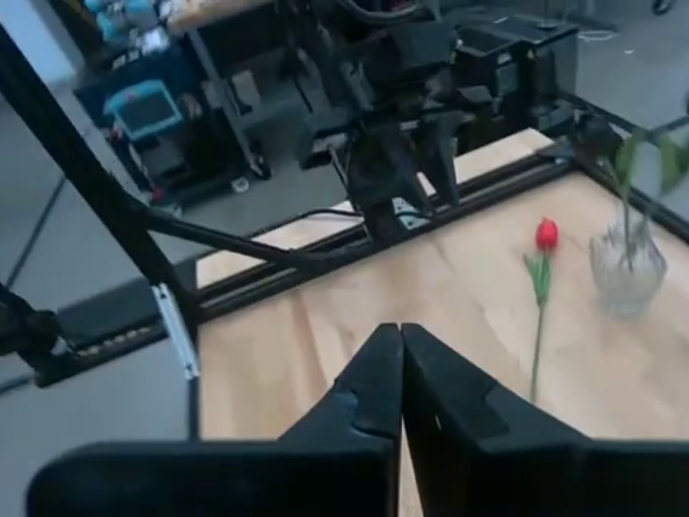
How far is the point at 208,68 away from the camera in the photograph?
258.2 centimetres

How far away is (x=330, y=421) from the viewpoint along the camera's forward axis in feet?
0.202

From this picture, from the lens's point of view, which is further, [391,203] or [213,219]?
[213,219]

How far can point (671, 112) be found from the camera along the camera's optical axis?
230.6 centimetres

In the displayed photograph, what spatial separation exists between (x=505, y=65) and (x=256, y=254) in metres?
1.982

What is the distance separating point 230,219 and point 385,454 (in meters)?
2.806

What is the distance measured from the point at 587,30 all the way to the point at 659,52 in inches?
25.34

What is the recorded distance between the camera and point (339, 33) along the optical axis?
1.274ft

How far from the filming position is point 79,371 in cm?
79.7

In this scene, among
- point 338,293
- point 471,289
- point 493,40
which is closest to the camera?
point 471,289

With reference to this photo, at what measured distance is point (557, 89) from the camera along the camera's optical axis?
231.6 cm

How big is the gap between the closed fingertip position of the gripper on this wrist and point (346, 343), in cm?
57.7

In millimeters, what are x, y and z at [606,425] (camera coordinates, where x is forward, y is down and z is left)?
(489, 180, -283)

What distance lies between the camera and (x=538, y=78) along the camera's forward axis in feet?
7.257

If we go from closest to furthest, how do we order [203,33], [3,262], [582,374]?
1. [582,374]
2. [203,33]
3. [3,262]

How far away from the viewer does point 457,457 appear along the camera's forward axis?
6.3cm

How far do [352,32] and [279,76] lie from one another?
10.012ft

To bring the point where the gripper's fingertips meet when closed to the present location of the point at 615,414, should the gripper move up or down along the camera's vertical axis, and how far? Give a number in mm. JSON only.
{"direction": "down", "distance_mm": 151}

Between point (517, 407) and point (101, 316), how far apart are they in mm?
920

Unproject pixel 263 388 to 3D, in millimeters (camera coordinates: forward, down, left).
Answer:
(660, 184, 114)

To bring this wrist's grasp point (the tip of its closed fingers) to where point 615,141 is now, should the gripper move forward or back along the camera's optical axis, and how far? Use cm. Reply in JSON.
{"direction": "forward", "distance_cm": 26.3}

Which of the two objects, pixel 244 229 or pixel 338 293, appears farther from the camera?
pixel 244 229

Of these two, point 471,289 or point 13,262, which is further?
point 13,262

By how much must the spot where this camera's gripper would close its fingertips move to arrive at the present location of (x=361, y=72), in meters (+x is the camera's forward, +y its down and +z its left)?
(0.274, -0.172, 0.000)

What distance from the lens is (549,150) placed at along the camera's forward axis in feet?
2.791

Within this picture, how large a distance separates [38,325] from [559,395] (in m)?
0.762

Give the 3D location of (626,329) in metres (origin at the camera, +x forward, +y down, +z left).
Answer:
(0.565, 0.089, -0.352)
